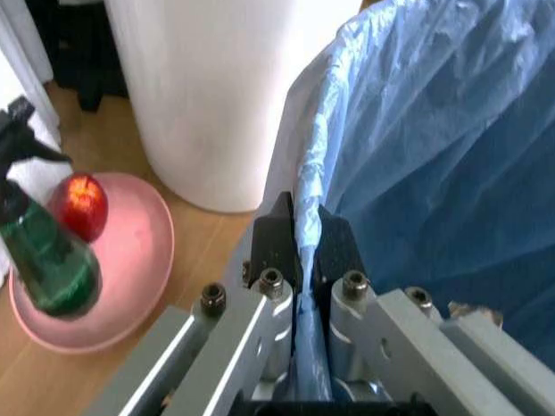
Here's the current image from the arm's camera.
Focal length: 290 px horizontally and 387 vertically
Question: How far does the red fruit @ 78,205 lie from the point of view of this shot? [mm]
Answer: 372 millimeters

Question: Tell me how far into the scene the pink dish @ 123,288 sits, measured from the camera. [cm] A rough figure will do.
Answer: 40 centimeters

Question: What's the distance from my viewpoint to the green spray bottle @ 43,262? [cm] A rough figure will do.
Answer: 31 centimeters

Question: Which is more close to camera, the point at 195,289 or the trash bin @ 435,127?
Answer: the trash bin @ 435,127

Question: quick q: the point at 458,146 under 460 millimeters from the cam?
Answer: yep

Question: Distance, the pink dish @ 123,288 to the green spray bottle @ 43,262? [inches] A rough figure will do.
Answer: 4 inches

